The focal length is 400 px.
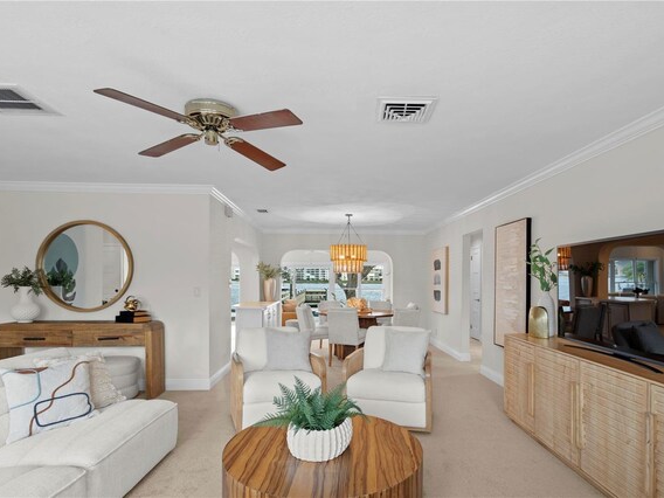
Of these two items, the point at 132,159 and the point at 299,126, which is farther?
the point at 132,159

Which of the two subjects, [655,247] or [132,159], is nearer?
[655,247]

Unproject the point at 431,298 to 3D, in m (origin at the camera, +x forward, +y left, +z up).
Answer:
(8.49, -2.15, -1.06)

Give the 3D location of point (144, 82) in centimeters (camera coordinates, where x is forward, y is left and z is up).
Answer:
(223, 103, 91)

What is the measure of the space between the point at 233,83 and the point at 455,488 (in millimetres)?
2880

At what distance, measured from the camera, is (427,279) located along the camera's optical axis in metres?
8.84

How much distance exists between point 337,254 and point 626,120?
487cm

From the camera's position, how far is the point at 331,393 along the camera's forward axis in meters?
2.26

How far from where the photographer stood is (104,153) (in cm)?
366

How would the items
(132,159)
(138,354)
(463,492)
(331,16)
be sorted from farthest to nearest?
(138,354)
(132,159)
(463,492)
(331,16)

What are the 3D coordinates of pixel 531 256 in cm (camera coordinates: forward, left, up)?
(412, -209, -8)

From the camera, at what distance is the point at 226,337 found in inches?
229

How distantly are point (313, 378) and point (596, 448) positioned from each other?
7.38ft

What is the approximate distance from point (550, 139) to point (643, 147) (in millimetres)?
602

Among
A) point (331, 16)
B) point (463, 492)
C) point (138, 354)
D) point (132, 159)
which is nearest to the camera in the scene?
point (331, 16)

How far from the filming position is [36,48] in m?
1.94

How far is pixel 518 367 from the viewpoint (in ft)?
11.6

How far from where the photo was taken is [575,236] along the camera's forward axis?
347 centimetres

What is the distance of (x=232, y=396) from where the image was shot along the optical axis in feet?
12.4

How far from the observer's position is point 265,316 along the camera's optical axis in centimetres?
720

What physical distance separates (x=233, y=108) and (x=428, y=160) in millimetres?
1857

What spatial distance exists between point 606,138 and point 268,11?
8.80ft

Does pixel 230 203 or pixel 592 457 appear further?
pixel 230 203
